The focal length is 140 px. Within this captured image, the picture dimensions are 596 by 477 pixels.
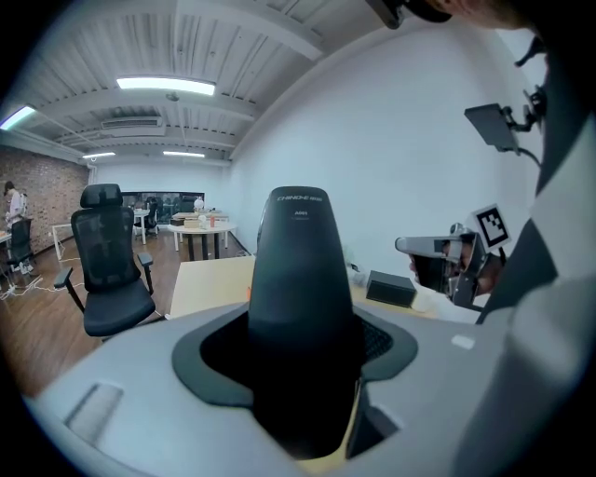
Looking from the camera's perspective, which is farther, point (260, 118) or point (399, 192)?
point (260, 118)

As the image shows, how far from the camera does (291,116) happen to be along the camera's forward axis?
1.479m

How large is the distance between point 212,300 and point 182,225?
1682mm

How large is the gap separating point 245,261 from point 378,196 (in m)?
0.914

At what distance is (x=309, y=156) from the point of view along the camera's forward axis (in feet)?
4.141

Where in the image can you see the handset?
(430, 271)

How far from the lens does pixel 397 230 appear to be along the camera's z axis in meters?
0.694

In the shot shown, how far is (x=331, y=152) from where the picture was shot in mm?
1056

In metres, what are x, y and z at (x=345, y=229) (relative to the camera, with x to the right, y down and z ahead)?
(0.334, -0.049, 0.987)

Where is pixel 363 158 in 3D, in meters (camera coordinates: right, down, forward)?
(0.439, -0.527, 0.832)

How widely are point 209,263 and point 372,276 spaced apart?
2.827 feet

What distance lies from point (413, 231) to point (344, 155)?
72.8 centimetres

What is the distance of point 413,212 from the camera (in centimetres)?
61.9

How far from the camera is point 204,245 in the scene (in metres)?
1.683

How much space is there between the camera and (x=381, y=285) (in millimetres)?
526

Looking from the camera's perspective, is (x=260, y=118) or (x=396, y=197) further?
(x=260, y=118)

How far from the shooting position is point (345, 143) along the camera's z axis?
93.1cm

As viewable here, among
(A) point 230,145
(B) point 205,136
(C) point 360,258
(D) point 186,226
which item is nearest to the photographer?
(C) point 360,258
